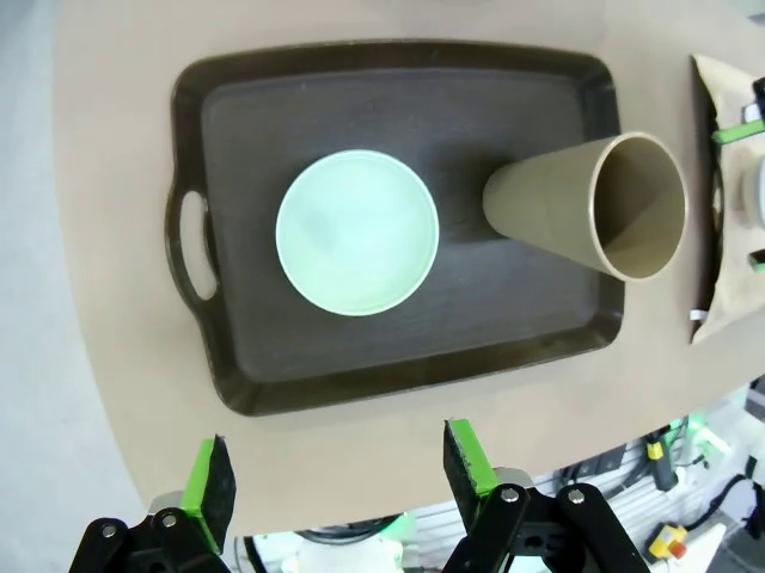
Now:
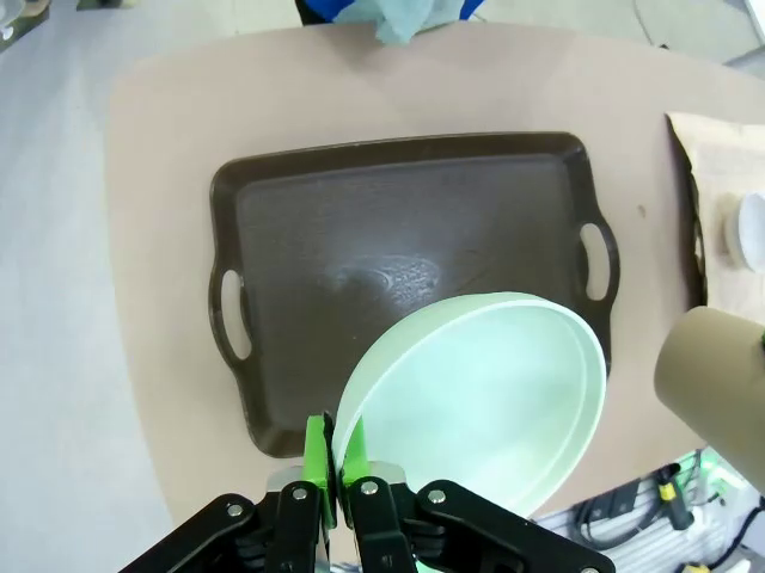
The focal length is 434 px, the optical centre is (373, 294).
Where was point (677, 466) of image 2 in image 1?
[668, 425]
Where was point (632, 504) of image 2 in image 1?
[620, 461]
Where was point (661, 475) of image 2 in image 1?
[651, 433]
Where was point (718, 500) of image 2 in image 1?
[703, 463]
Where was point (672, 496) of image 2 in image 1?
[659, 455]
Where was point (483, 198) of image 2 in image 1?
[496, 118]
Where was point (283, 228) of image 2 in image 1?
[258, 141]
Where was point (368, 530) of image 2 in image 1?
on the gripper
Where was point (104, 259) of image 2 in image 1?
[67, 189]
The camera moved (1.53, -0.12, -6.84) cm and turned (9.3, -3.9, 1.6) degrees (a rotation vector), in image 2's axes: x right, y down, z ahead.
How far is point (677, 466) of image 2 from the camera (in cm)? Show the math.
In image 1: (668, 425)
Lens distortion: too large to triangulate
Depth by eye ~ 61.4 cm
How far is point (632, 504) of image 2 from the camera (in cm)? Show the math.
In image 1: (620, 461)
Lens distortion: too large to triangulate
Depth by eye ~ 63.2 cm
